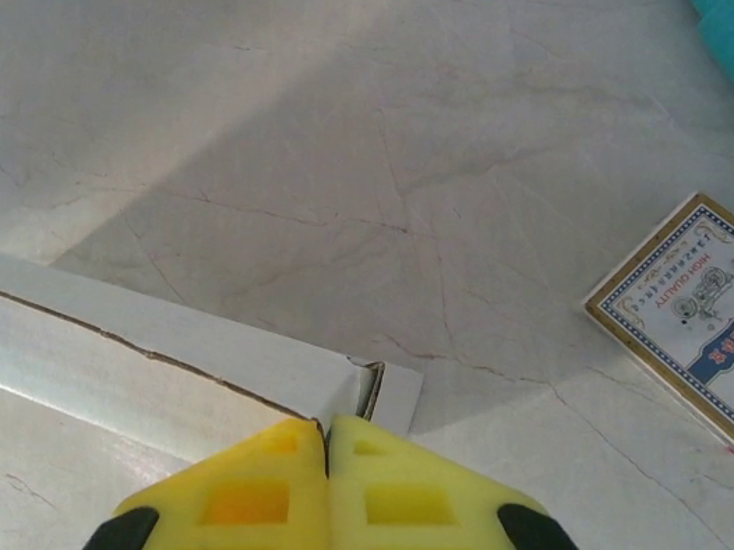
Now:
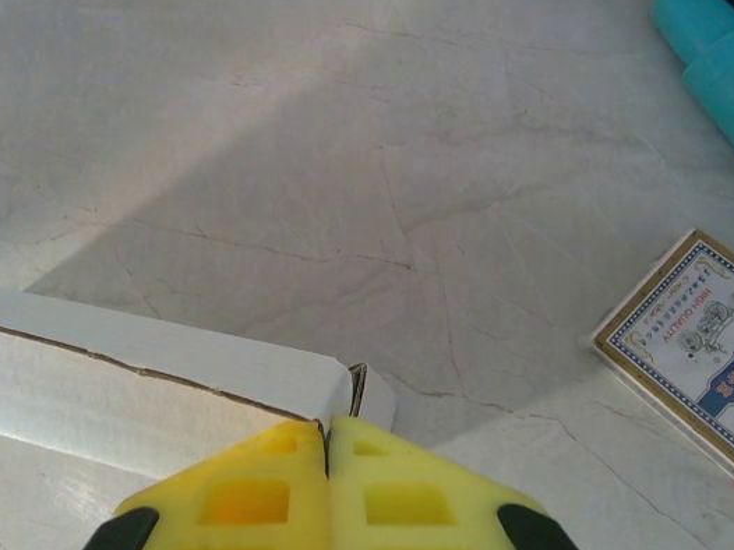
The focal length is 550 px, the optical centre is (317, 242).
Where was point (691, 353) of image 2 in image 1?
[684, 320]
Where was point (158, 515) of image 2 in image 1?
on the gripper
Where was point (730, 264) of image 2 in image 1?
[732, 229]
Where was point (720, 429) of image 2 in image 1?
[710, 396]
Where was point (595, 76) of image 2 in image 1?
[604, 31]
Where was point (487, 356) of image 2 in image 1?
[480, 320]
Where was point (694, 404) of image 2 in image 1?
[684, 370]
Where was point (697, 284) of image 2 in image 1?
[695, 249]
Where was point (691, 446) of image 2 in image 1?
[683, 412]
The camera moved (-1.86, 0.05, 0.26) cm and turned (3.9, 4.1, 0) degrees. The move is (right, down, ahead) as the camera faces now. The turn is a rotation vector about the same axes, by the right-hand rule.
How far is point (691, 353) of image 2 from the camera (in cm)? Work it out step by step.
In image 1: (684, 320)
Lens distortion: small
Corrected for the turn = (684, 320) rotated by (-3.9, -4.1, 0) degrees = (633, 354)
Shift in x = 633 − 691 = -58 px
Pixels from centre = 633 − 317 = 316 px
Depth = (focal length × move right − pixels from centre × move ahead) ÷ shift = (550 × (-1.86) − 316 × 0.26) ÷ (-58) = (-1023 − 82.16) ÷ (-58) = -1105.16 ÷ (-58) = 19.1 cm
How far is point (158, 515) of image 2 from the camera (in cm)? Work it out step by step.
In image 1: it moves with the camera, so can't triangulate
Depth by eye ≈ 6.3 cm
